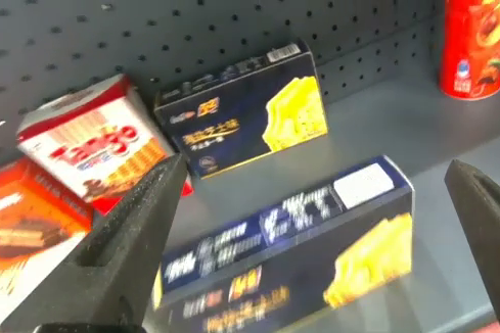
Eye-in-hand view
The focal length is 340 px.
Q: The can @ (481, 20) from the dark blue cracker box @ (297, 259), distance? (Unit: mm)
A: Looks like 282 mm.
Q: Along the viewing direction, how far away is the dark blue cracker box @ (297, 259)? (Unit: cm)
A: Close to 20.1 cm.
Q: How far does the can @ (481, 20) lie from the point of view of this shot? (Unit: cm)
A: Close to 31.0 cm.
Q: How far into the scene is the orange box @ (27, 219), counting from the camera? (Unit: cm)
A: 34.4 cm, roughly.
